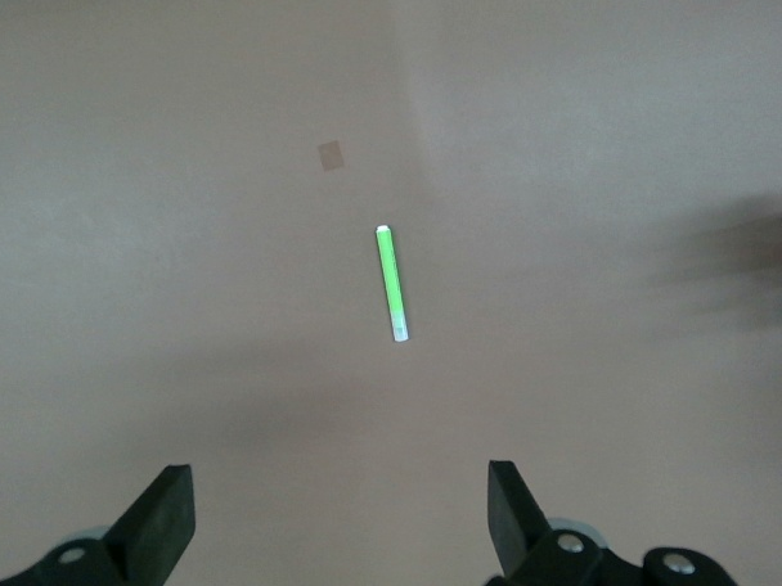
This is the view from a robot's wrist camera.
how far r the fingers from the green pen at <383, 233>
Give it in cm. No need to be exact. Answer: roughly 41 centimetres
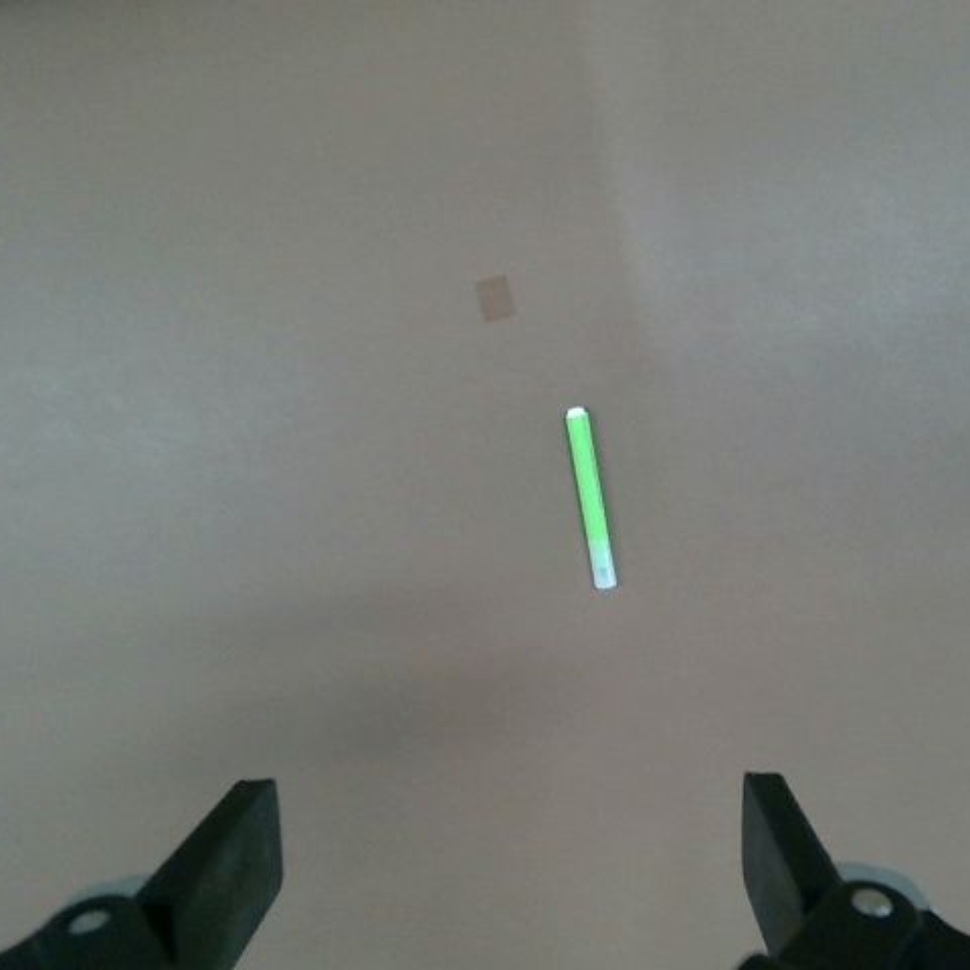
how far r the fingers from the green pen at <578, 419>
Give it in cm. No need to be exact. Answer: roughly 41 centimetres
